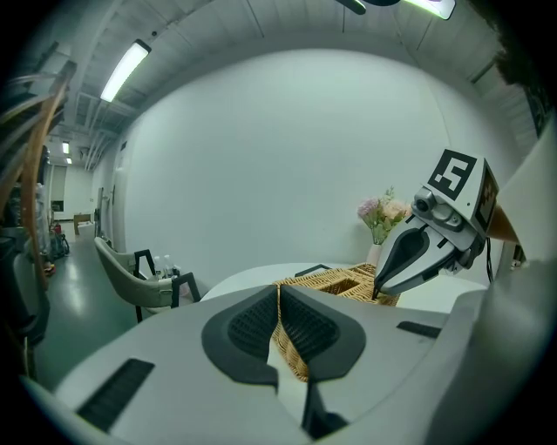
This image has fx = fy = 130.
Input: I need to know which is nearer the camera, the surface at (x=322, y=205) or the box at (x=336, y=280).
Output: box at (x=336, y=280)
Input: Tell me how far into the scene the surface at (x=352, y=148) sits, measured from the camera. Answer in centimeters.
Output: 53.5
Input: Estimate how far from the lens the surface at (x=322, y=212) is. Answer in centimeters.
Output: 59.4
Input: Is the surface at (x=257, y=280) nearer than 20 centimetres to the camera or not? Return a boolean.
Output: False
Input: Can you tell me whether the surface at (x=177, y=305) or the surface at (x=251, y=136) is closer to the camera?
Output: surface at (x=177, y=305)
Input: Tell me how far into the scene the surface at (x=343, y=252) sits, measured from the camera. Answer in centimeters.
Output: 57.9
Input: Could you tell me how far apart the surface at (x=352, y=148) and the box at (x=336, y=280) really are in centimeters?
Output: 61.1
